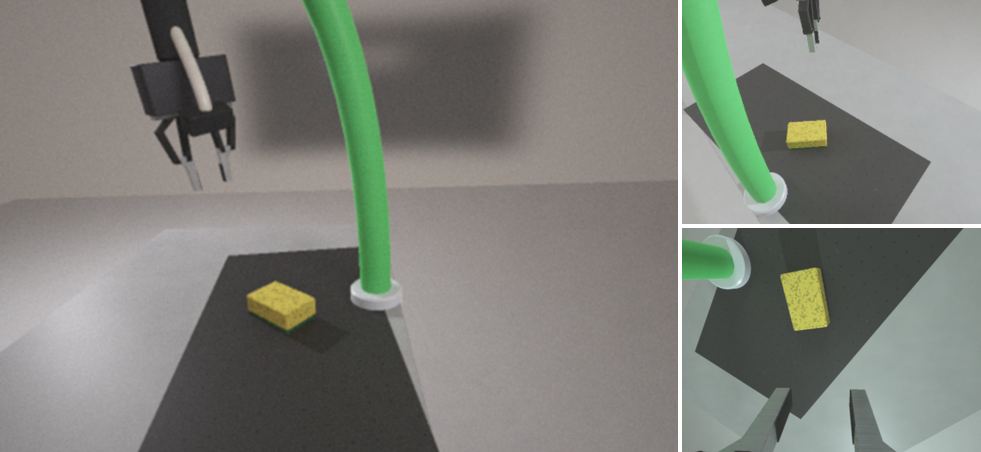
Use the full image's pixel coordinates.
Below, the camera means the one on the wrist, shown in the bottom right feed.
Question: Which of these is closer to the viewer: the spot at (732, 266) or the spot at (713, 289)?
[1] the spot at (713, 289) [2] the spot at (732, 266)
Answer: 2

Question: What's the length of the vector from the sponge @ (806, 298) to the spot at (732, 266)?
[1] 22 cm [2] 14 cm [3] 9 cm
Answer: 2

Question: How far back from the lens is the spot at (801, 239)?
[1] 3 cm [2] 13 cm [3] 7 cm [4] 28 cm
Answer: 4

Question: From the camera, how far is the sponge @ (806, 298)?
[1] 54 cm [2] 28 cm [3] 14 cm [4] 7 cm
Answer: 2

